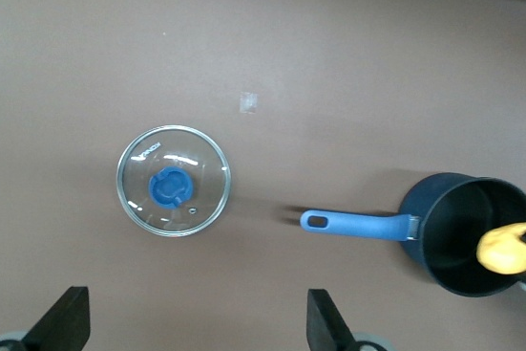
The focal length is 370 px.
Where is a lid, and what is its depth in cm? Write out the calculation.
Location: (174, 181)
Opposite edges: (116, 181), (230, 181)
Size in pixels = 230 - 116 = 114 px
Physical size ≈ 17.2 cm
Depth = focal length × physical size / size in pixels = 370 × 17.2 / 114 = 55.8 cm
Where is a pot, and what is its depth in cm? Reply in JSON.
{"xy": [468, 231], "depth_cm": 57.9}
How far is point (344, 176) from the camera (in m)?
0.571
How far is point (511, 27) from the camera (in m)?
0.553
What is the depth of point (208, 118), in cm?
55.8
